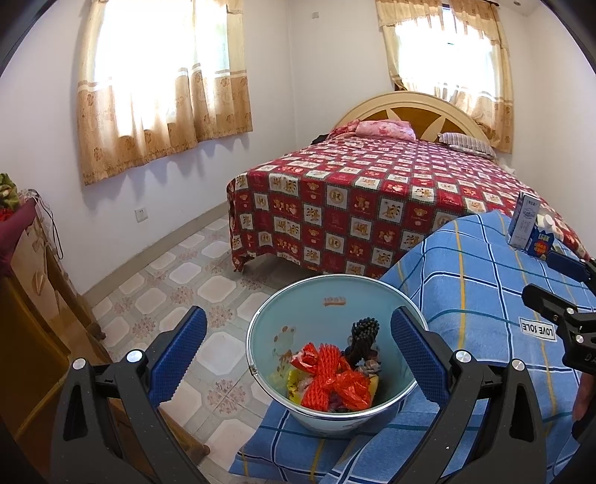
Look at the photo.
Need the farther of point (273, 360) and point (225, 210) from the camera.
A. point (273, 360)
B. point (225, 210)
B
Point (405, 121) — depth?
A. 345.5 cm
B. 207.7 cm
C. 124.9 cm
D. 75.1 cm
B
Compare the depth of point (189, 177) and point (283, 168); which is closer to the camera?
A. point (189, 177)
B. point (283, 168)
B
